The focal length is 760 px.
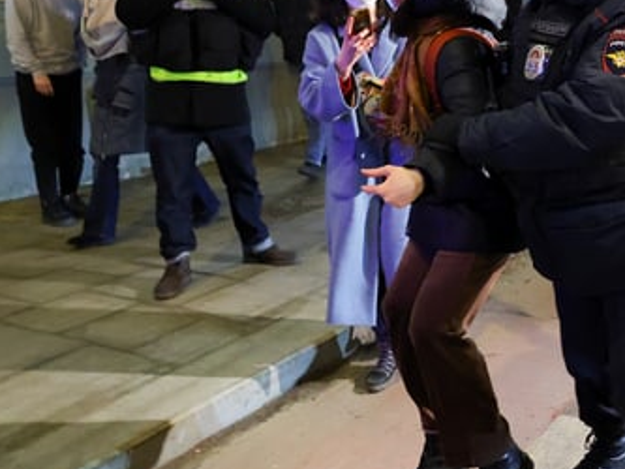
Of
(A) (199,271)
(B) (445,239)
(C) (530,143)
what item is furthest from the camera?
(A) (199,271)

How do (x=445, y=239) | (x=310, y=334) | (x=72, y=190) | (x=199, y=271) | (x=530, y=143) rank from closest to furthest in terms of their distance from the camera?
1. (x=530, y=143)
2. (x=445, y=239)
3. (x=310, y=334)
4. (x=199, y=271)
5. (x=72, y=190)

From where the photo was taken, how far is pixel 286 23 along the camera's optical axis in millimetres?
7018

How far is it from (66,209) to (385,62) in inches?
139

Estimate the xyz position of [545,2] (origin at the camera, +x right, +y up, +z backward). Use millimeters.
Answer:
(629, 626, -1960)

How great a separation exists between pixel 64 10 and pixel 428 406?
4266 millimetres

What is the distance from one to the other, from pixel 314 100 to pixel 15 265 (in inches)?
107

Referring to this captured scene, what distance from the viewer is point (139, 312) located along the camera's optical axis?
402 centimetres

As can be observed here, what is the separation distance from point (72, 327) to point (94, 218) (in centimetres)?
139

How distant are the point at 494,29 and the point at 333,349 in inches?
74.6

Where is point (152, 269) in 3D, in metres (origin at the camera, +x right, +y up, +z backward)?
(-0.94, -0.20, -4.68)

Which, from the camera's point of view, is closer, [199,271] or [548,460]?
[548,460]

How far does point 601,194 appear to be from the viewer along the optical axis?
6.33 ft

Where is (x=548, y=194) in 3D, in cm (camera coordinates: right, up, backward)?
(63, 11, -197)

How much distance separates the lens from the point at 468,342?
2.27 metres

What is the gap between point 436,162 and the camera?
203 cm

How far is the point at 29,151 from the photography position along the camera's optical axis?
6498 millimetres

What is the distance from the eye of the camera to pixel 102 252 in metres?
5.06

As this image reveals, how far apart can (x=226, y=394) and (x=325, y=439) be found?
44 centimetres

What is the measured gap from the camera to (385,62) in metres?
3.01

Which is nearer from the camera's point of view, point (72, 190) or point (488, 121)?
point (488, 121)

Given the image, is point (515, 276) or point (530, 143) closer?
point (530, 143)

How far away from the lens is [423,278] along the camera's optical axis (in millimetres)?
2255
